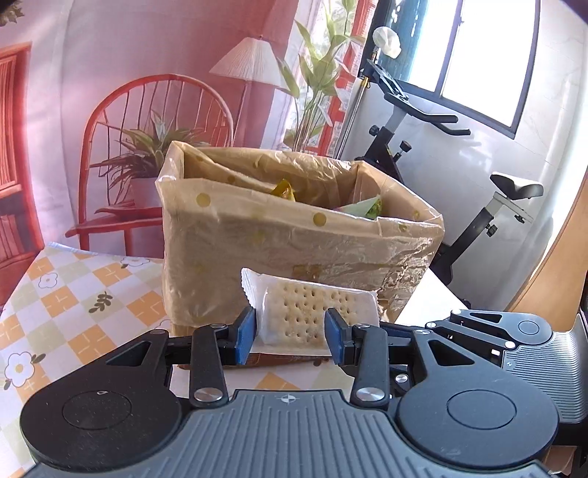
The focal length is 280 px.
(1) Guess how far point [200, 453] is from the lens. Roughly is fine.
Solution: 41 mm
(2) I'm trying to tell which is farther from the camera, the exercise bike at [472, 231] or the tall cardboard box at [279, 253].
Solution: the exercise bike
(3) distance from camera to the desk at [74, 290]? Roughly is fine.
Solution: 337 mm
(4) For the pale green packet at [367, 207] and point [418, 64], which is farther from the camera?
Solution: point [418, 64]
(5) From this vantage point, how far off is the translucent tan plastic bag at [257, 224]? Roughly is fine.
Solution: 205 mm
(6) Depth check: is point [333, 263] in front of point [455, 253] from the camera's point of view?
Solution: yep
